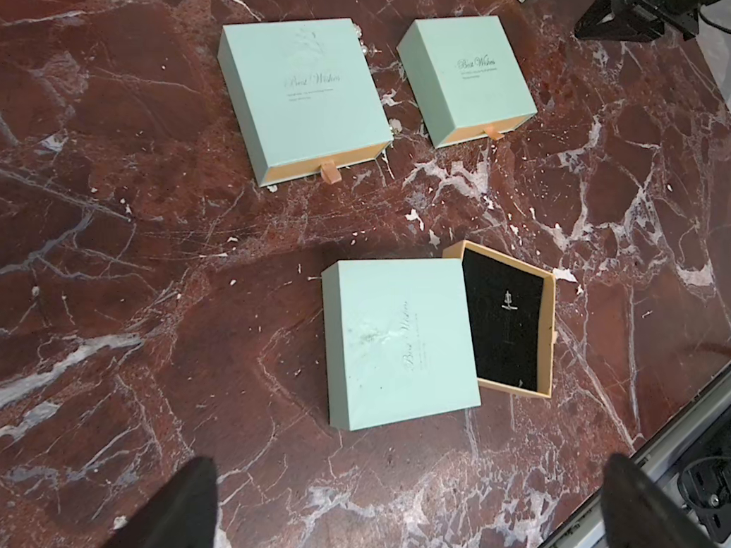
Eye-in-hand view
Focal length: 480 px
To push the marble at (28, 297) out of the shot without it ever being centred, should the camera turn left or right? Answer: right
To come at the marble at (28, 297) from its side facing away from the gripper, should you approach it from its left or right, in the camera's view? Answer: left
